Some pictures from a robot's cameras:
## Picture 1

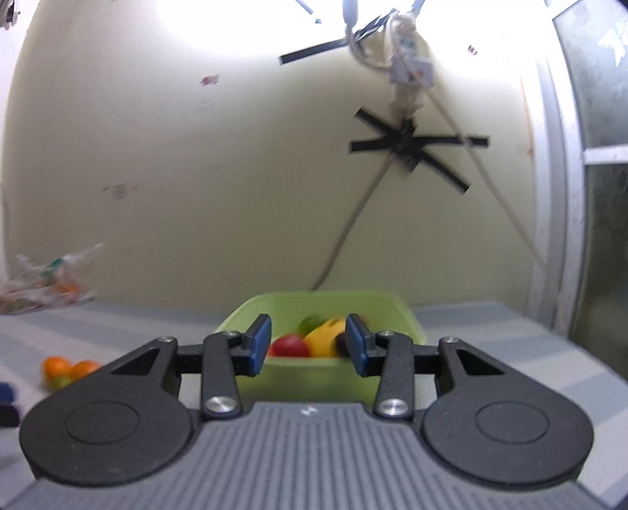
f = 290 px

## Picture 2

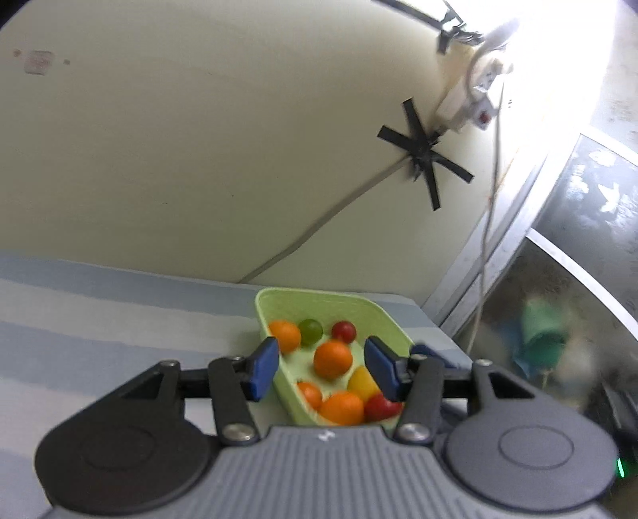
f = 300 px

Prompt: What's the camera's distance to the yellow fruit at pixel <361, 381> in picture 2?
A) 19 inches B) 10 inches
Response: B

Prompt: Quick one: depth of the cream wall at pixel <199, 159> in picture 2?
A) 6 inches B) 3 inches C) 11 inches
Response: C

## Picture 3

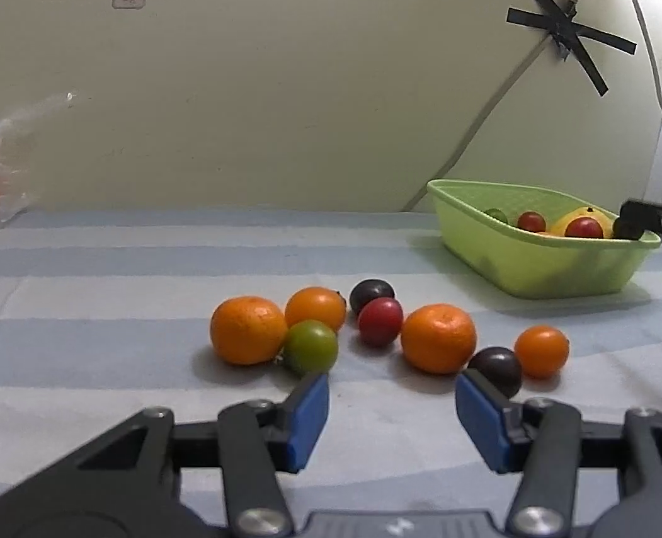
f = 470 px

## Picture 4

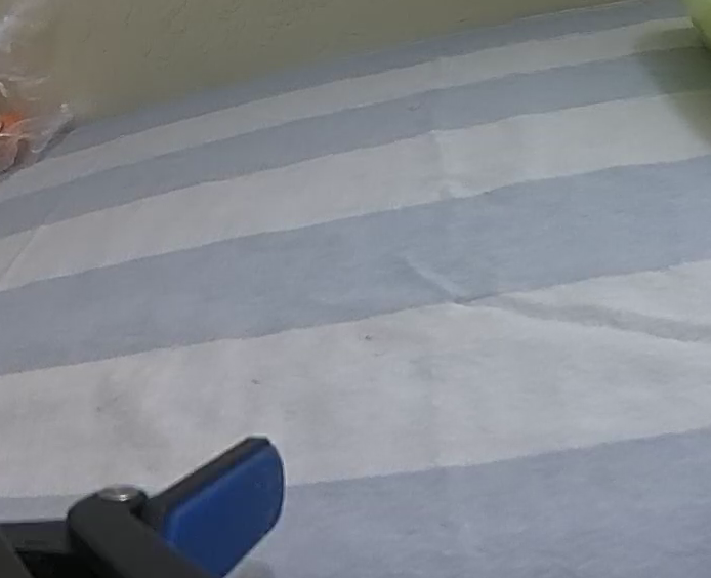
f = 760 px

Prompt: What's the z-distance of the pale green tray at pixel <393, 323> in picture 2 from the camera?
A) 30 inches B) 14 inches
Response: B

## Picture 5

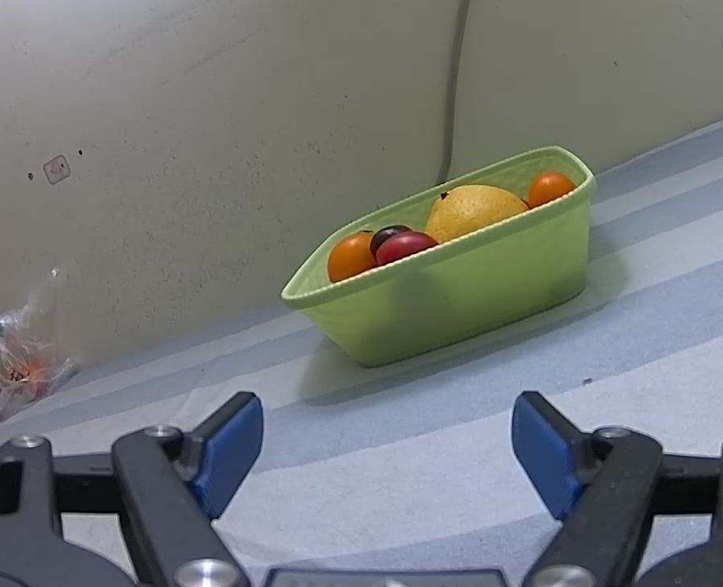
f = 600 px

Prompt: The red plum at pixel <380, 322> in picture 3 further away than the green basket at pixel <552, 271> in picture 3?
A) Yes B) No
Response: B

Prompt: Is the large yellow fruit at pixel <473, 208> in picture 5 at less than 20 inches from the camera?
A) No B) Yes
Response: B

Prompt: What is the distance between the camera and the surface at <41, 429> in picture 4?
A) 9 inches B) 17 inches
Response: A

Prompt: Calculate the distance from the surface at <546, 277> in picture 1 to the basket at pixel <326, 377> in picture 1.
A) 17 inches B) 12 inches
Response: A

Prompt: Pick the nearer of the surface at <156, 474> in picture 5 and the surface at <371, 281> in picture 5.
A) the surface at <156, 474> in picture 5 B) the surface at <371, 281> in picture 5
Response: A

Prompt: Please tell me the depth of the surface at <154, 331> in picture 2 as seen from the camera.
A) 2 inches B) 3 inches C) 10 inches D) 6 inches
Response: C

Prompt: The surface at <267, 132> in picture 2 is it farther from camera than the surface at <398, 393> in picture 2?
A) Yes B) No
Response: A

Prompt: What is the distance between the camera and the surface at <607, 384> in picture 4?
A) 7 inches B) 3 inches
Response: A

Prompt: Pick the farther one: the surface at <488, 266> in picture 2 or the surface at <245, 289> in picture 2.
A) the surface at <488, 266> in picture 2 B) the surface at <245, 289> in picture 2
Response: A

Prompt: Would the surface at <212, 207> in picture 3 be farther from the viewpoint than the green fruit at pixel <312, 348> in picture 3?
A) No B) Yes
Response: B

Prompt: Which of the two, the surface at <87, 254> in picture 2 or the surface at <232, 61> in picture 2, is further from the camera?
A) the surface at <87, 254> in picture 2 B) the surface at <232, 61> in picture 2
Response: A

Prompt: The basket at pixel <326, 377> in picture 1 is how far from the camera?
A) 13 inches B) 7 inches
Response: B

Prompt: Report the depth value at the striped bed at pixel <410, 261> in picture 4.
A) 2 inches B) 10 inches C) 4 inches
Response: B

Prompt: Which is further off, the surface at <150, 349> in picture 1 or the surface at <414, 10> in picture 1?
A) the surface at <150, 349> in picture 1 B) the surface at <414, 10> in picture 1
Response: B

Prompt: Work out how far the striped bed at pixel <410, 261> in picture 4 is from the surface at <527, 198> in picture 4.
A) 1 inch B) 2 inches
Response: B

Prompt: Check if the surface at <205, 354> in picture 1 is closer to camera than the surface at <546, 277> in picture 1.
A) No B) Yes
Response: B

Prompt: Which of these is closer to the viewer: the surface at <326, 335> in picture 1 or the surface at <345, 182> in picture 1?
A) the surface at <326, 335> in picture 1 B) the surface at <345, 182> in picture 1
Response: A

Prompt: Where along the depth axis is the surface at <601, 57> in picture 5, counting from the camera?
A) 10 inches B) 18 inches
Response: B

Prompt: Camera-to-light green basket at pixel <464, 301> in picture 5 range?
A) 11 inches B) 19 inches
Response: A

